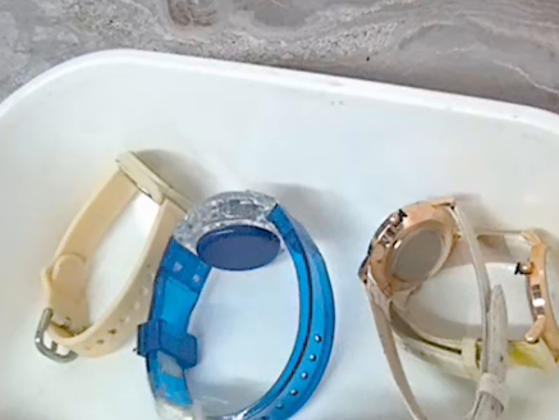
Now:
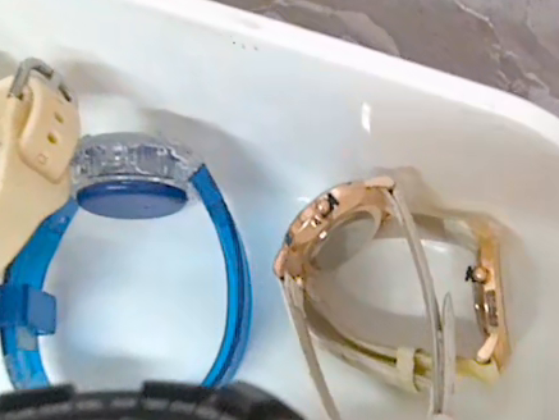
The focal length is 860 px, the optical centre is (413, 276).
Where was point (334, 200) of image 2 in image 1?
[403, 214]
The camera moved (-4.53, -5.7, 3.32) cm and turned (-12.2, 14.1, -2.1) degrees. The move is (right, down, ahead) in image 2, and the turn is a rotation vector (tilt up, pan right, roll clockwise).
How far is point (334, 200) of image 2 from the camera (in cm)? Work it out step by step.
Match in image 1: (403, 214)
Lens distortion: small
With the camera's turn undone = (403, 214) rotated by (12.2, -14.1, 2.1) degrees = (187, 13)
Parallax in y = 13 - 200 = -187 px
Pixels from centre = 13 - 276 = -263 px
Depth = (focal length * move down - pixels from centre * move ahead) / parallax = (860 * (-5.7) - (-263) * 3.32) / (-187) = (-4902 - (-873.16)) / (-187) = -4028.84 / (-187) = 21.5 cm
